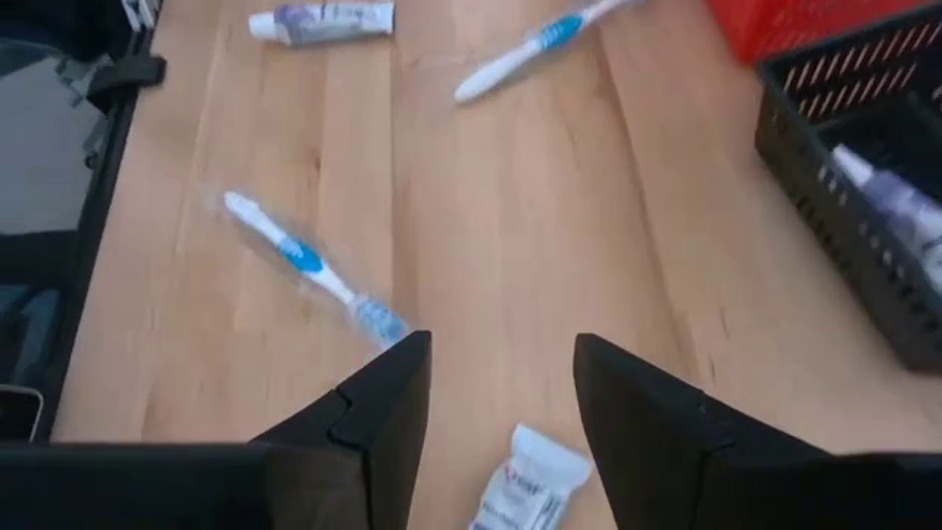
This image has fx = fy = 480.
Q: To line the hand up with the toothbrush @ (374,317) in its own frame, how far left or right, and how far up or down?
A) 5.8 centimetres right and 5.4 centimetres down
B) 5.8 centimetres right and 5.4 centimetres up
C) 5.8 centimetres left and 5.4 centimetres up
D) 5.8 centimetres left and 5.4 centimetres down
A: D
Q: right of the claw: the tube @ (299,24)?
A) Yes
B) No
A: B
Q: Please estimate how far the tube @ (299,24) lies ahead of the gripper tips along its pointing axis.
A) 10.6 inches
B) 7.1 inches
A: A
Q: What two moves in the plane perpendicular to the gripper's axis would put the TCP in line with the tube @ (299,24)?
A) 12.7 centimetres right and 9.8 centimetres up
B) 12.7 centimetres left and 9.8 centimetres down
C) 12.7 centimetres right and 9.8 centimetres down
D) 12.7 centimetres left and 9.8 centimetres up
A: D
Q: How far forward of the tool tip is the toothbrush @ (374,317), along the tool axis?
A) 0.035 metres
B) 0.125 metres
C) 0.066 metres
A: B
